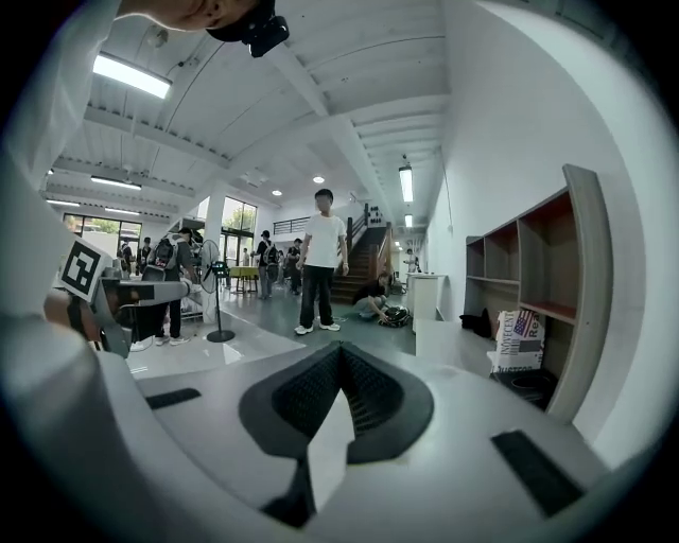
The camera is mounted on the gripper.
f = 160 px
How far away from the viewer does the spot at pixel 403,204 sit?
3.896 metres
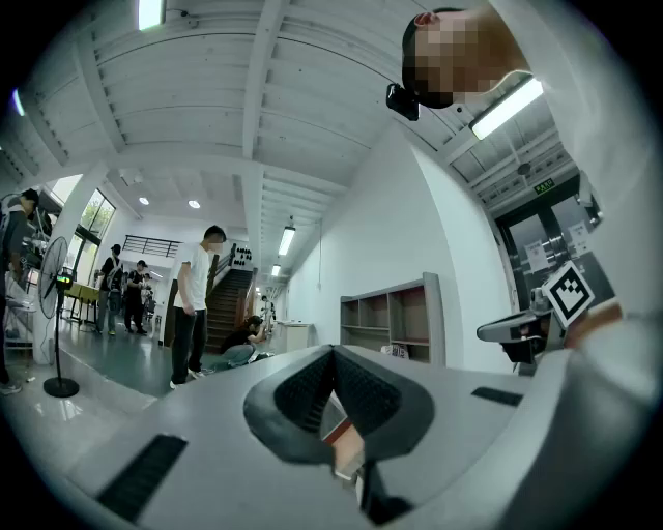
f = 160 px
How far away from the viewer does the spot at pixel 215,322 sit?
3.086 metres
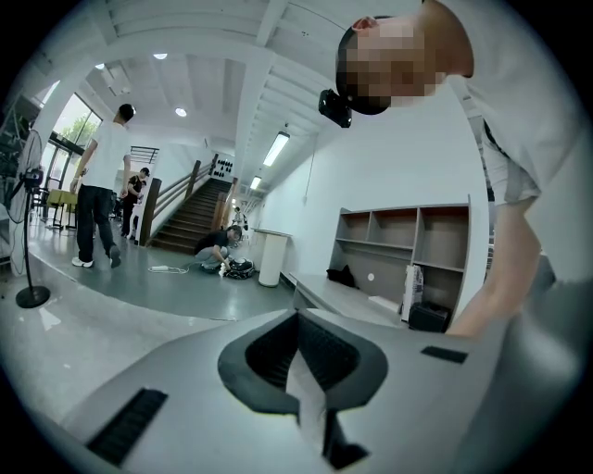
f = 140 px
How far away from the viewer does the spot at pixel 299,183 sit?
2.376 metres
